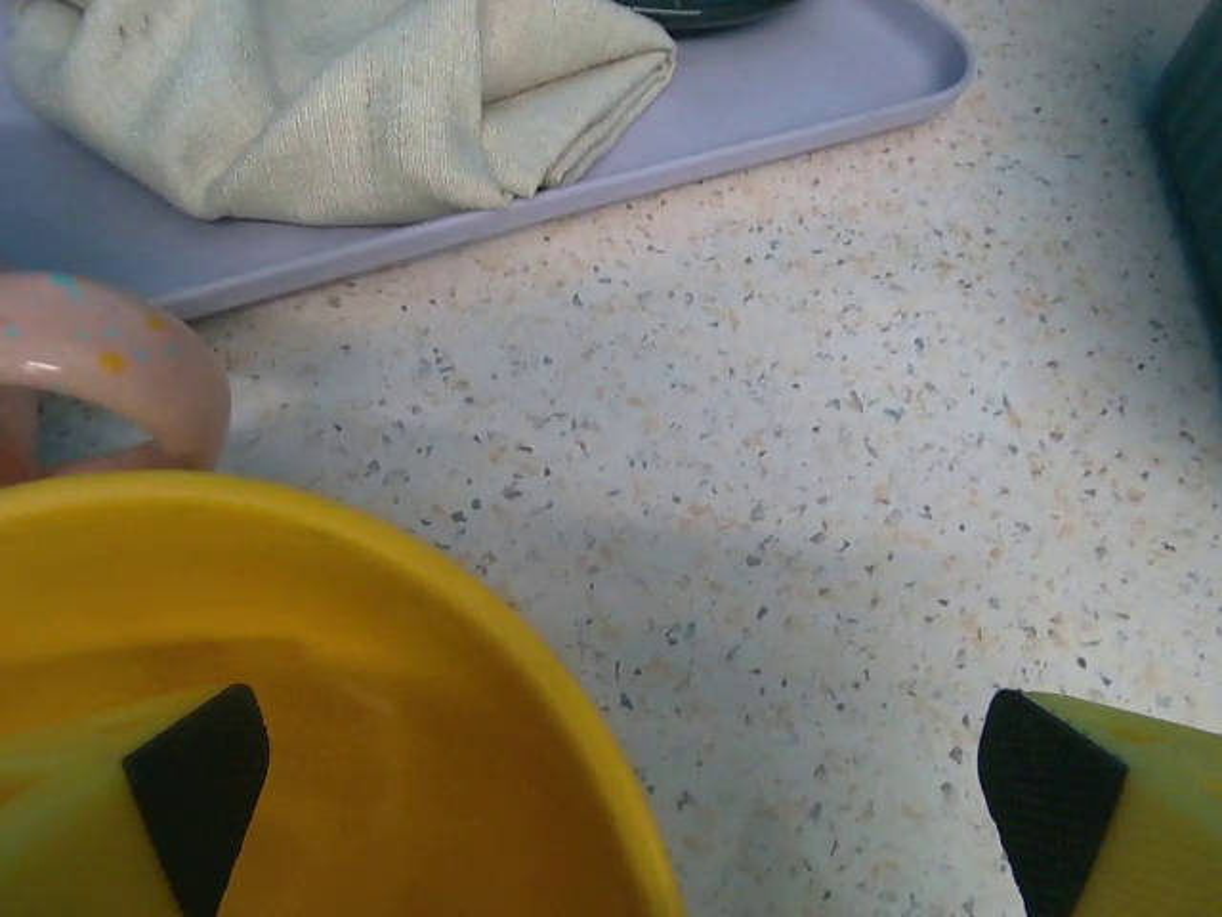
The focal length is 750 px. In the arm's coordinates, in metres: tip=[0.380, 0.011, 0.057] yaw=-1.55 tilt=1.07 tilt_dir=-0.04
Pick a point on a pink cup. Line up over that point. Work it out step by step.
Pink cup: pixel (98, 363)
Spot straight below the gripper: (592, 793)
Offset right in the picture ≈ -0.066 m
Offset up in the picture ≈ 0.034 m
Picture right, in the arm's axes = (cos(yaw), sin(yaw)) = (cos(-1.55), sin(-1.55)) = (0.021, -1.000)
Picture up, in the arm's axes = (-sin(yaw), cos(yaw)) = (1.000, 0.021)
Move = offset right × picture right + offset up × picture up = -0.066 × (0.021, -1.000) + 0.034 × (1.000, 0.021) = (0.033, 0.067) m
Goal = tip + move = (0.380, 0.011) + (0.033, 0.067) = (0.413, 0.078) m
Distance to move = √(0.033² + 0.067²) = 0.075 m
Lined up already (within 0.02 m)? 0.075 ≥ 0.02, so no
